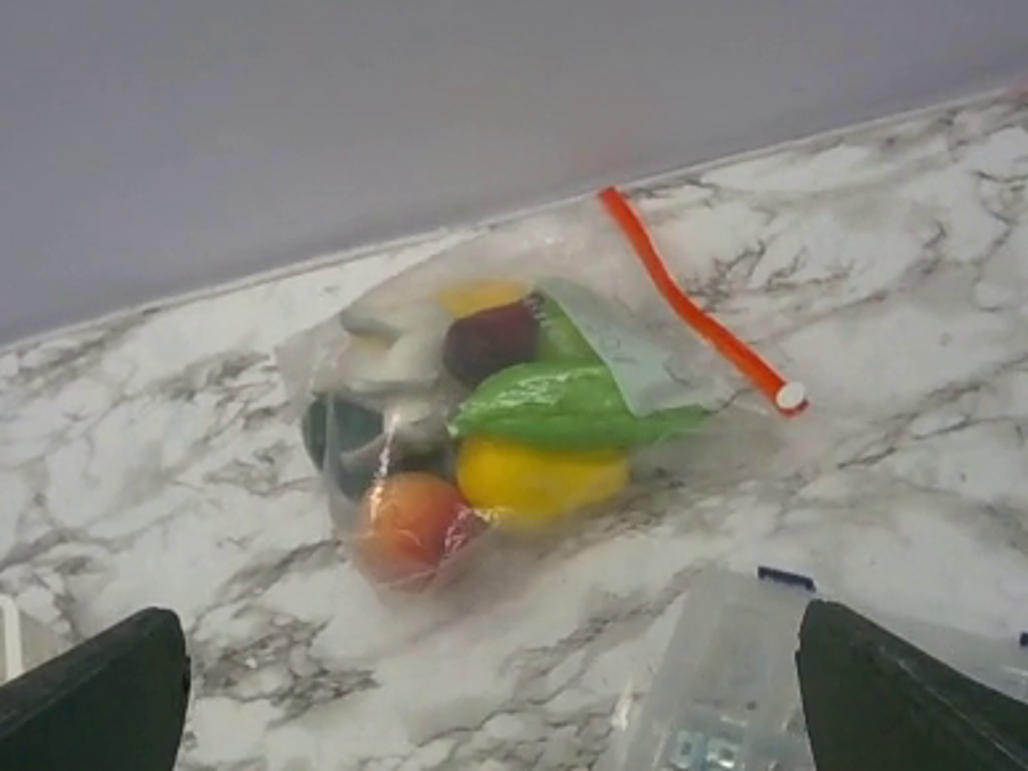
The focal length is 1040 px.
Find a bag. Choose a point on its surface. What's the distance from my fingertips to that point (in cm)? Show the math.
Where the fingertips would meet: pixel (489, 631), depth ≈ 14.9 cm
Bag: pixel (515, 382), depth ≈ 54.3 cm
Forward = object depth - fingertip depth = 54.3 - 14.9 = 39.4 cm
Right of the fingertips ≈ -0.2 cm
Down from the fingertips ≈ -7.7 cm
Straight-line distance = √(forward² + right² + down²) = √(39.4² + (-0.2)² + (-7.7)²) = 40.1 cm
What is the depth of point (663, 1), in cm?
59.5
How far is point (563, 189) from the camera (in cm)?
72.3
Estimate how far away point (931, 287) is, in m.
0.586
